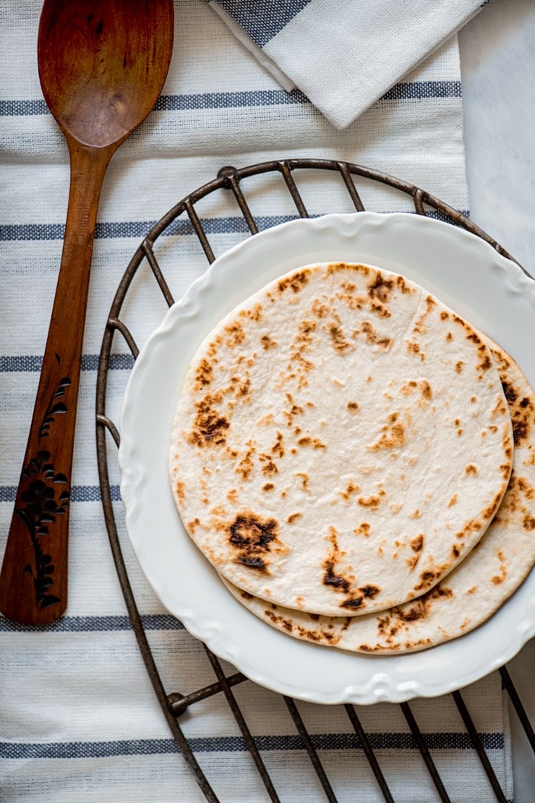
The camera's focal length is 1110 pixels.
How much distance separates the camera from the top tortilla seen at [340, 440]? (Unit: centimetres) Digits only. Answer: 54.1
Is the top tortilla seen at [340, 440] more than 10 cm in width? Answer: yes
